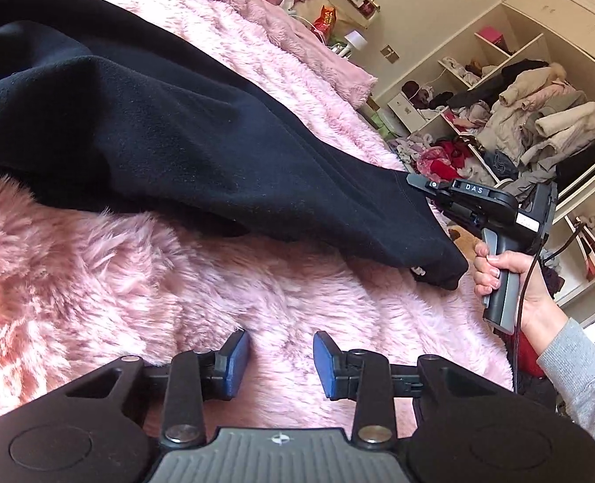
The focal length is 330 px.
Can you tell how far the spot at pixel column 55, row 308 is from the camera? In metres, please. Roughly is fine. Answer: Roughly 0.09 m.
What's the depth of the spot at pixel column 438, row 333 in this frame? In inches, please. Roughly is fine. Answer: Roughly 11 in.
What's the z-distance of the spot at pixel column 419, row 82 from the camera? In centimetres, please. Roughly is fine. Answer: I'd estimate 231 cm.
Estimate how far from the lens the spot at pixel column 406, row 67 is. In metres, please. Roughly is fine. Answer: 2.24 m or so.
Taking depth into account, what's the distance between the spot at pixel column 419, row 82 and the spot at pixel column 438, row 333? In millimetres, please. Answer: Roughly 2595 mm in a straight line.
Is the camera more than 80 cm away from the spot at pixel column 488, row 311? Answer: no
